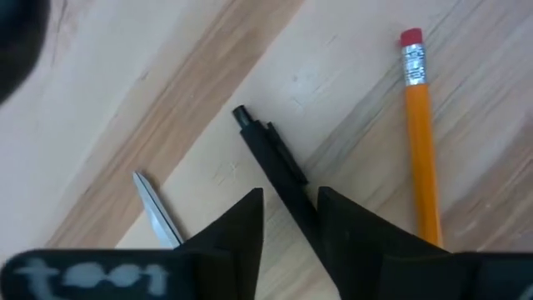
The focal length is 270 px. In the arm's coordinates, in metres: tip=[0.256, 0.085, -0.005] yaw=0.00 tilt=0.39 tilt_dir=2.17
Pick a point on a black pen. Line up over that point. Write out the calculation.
Black pen: at (271, 154)
Spot straight below the gripper: (293, 199)
Error right in the picture: about -0.008 m
Error up in the picture: about 0.018 m
Picture right, in the arm's axes = (cos(yaw), sin(yaw)) = (cos(0.00), sin(0.00)) = (1.000, 0.000)
Picture up, in the arm's axes = (-sin(yaw), cos(yaw)) = (0.000, 1.000)
Move = error right * picture right + error up * picture up = -0.008 * (1.000, 0.000) + 0.018 * (0.000, 1.000) = (-0.008, 0.018) m
Goal = tip + move = (0.256, 0.085) + (-0.008, 0.018) = (0.248, 0.103) m
Distance to move = sqrt((-0.008)^2 + 0.018^2) = 0.01970 m
Already lined up (within 0.02 m)? 0.01970 < 0.02, so yes
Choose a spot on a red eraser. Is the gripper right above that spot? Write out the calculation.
Red eraser: at (411, 37)
Spot straight below the gripper: (293, 199)
Error right in the picture: about 0.042 m
Error up in the picture: about 0.059 m
Picture right, in the arm's axes = (cos(yaw), sin(yaw)) = (cos(0.00), sin(0.00)) = (1.000, 0.000)
Picture up, in the arm's axes = (-sin(yaw), cos(yaw)) = (0.000, 1.000)
Move = error right * picture right + error up * picture up = 0.042 * (1.000, 0.000) + 0.059 * (0.000, 1.000) = (0.042, 0.059) m
Goal = tip + move = (0.256, 0.085) + (0.042, 0.059) = (0.298, 0.144) m
Distance to move = sqrt(0.042^2 + 0.059^2) = 0.072 m
Lined up (within 0.02 m)? 0.072 >= 0.02, so no
